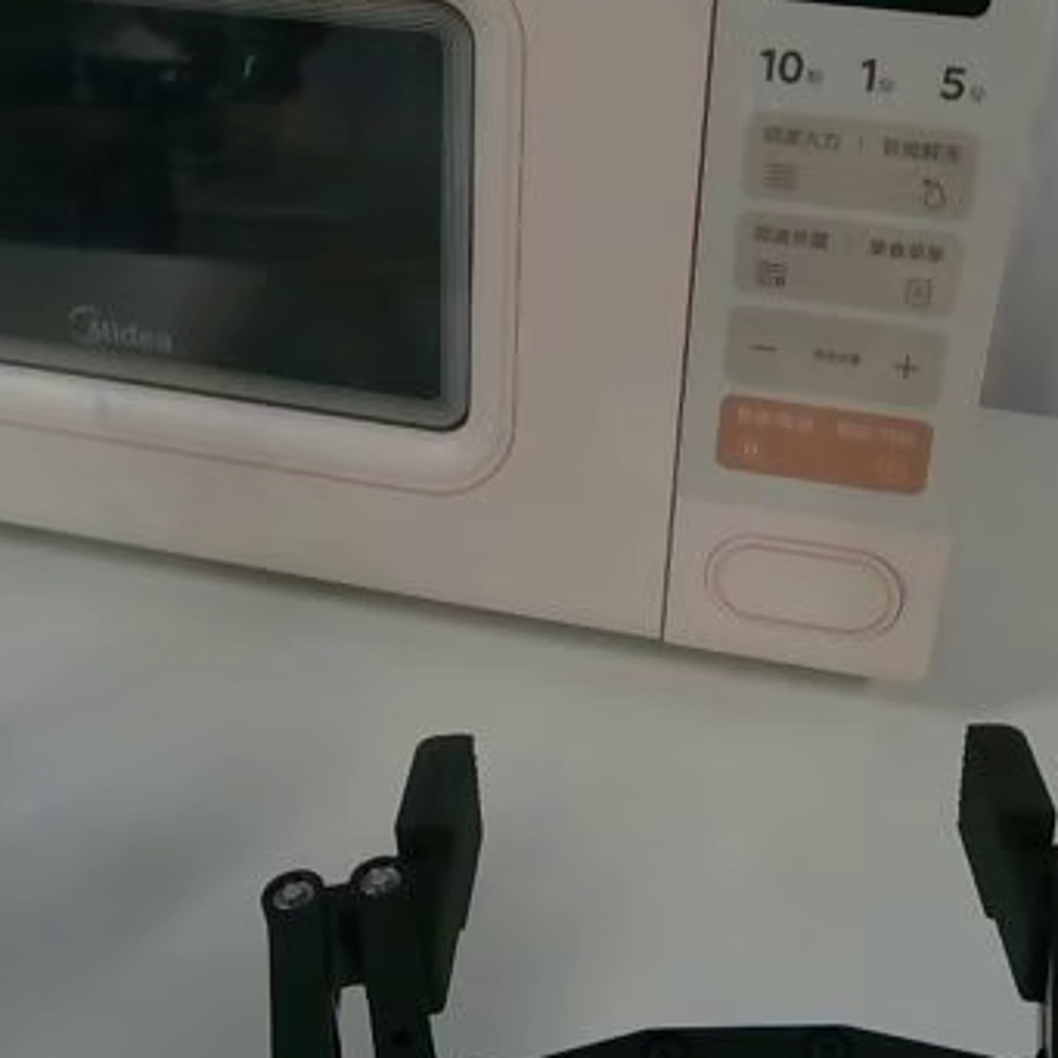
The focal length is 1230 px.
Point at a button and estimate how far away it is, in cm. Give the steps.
Location: (805, 587)
Opposite edges: (705, 570), (901, 601)
Size in the image = sqrt((901 - 705)**2 + (601 - 570)**2) = 198 px
Actual size ~ 5.8 cm
Depth = focal length * actual size / size in the image = 1230 * 5.8 / 198 = 36.0 cm
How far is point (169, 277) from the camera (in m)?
0.369
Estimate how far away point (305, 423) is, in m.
0.375
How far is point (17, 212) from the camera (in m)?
0.370
